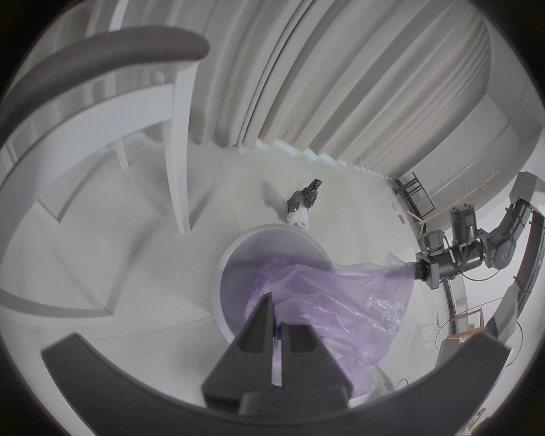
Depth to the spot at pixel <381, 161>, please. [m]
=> 1.451 m
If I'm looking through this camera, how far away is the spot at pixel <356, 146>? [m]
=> 1.075 m
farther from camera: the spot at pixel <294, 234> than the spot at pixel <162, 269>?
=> no
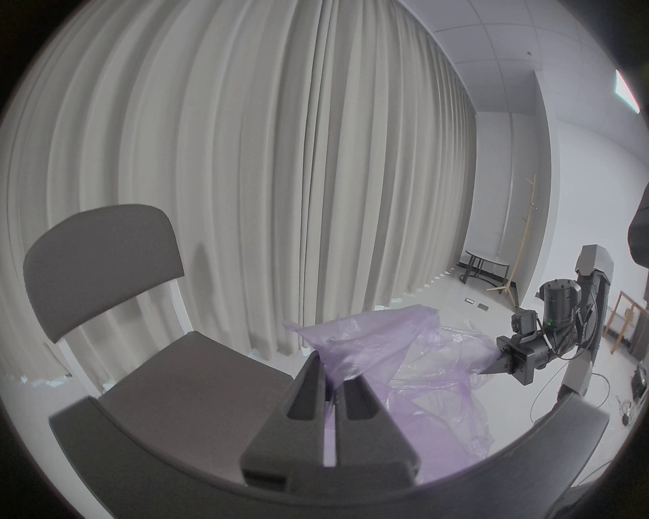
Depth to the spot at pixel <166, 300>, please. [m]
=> 0.504 m
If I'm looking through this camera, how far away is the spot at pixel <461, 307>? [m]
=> 1.475 m
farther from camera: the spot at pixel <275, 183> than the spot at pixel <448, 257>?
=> no
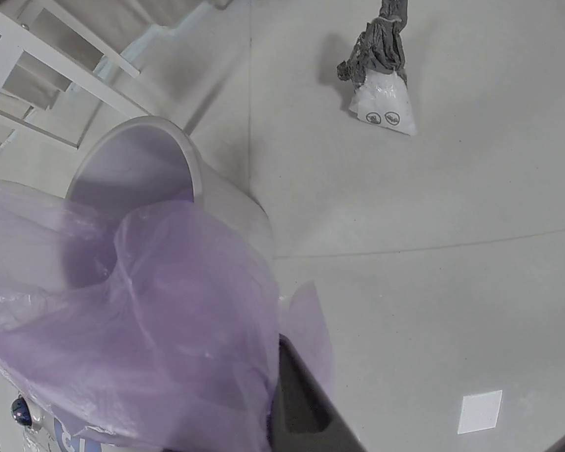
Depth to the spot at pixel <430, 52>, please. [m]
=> 0.378 m
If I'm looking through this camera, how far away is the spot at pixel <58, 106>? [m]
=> 0.818 m
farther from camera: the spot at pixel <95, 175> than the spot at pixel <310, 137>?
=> no
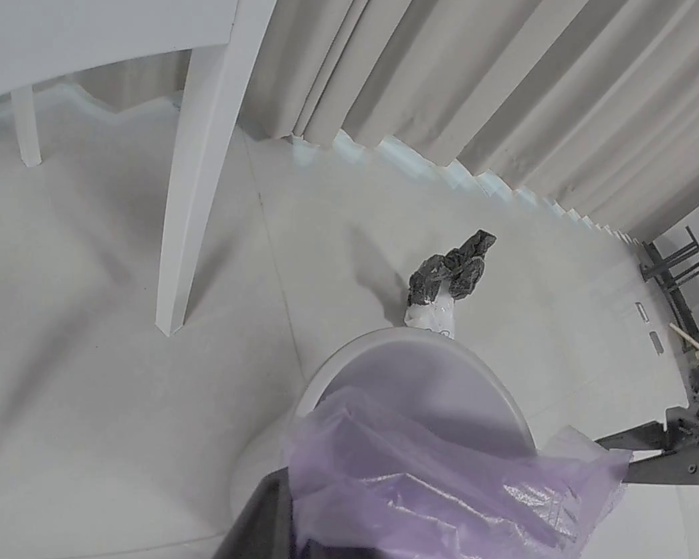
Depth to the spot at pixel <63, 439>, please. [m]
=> 0.265 m
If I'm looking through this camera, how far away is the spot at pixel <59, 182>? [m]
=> 0.409 m
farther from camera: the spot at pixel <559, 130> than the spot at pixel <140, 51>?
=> yes
